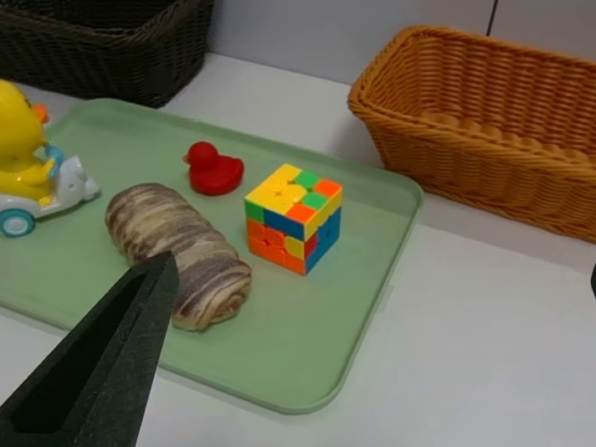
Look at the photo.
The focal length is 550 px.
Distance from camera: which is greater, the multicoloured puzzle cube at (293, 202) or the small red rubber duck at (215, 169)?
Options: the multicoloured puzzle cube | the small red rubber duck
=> the small red rubber duck
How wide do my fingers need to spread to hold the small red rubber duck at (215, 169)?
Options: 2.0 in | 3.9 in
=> 2.0 in
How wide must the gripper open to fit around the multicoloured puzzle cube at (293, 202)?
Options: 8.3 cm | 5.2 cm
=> 8.3 cm
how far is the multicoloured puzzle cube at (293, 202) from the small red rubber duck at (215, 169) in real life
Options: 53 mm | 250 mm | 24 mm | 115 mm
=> 115 mm
